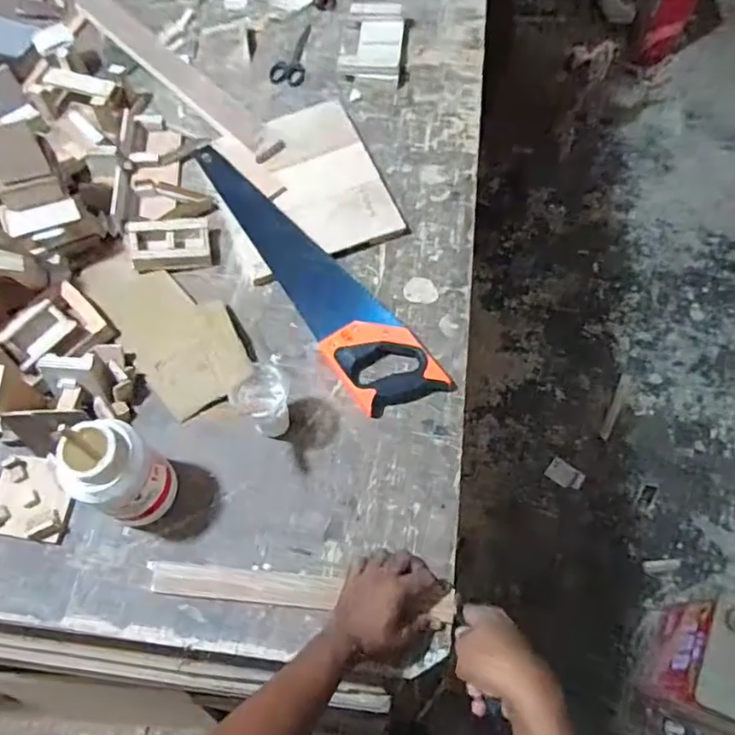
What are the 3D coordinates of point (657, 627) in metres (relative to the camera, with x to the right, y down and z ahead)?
(0.710, 0.646, 1.415)

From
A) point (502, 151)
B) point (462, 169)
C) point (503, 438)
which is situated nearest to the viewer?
point (462, 169)

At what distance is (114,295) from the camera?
852 mm

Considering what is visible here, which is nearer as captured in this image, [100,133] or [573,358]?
[100,133]

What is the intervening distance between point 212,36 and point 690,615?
150.5cm

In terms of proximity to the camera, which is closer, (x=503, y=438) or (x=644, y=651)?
(x=644, y=651)

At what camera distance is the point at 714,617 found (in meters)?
1.19

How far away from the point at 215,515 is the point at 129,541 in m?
0.11

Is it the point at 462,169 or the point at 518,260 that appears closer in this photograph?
the point at 462,169

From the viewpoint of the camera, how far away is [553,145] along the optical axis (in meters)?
2.14

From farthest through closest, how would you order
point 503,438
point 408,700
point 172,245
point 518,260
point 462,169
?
point 518,260, point 503,438, point 408,700, point 462,169, point 172,245

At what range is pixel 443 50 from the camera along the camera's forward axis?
1094mm

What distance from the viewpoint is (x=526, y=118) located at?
2153 millimetres

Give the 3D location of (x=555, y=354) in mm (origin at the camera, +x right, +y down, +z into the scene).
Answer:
(543, -24, 1773)

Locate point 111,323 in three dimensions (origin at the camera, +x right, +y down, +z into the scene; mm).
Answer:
(-363, -57, 818)

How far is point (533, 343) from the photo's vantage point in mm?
1775

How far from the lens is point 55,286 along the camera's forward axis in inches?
33.18

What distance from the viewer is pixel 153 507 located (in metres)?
0.67

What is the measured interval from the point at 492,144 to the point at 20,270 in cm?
175.6

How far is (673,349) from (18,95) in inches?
67.33

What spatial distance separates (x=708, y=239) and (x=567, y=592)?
1215 millimetres

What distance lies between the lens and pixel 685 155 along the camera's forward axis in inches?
83.72

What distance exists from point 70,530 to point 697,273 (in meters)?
1.89
